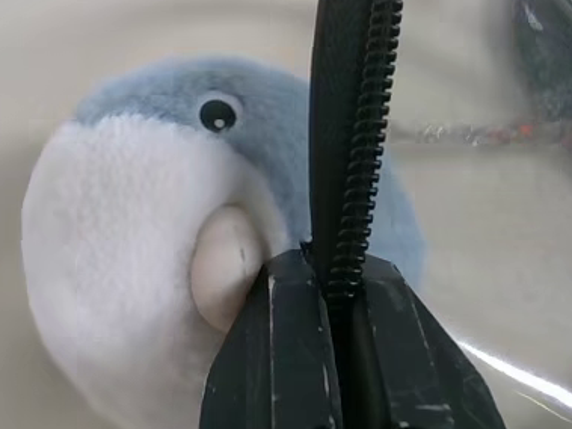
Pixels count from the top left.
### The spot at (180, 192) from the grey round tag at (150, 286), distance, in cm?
1.6 centimeters

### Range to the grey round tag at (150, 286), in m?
0.092 meters

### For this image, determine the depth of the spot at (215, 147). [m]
0.100 meters

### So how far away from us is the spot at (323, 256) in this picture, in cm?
8.0 centimeters

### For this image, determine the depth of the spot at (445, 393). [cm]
6.4 centimeters

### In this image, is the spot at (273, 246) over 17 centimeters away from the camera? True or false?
false

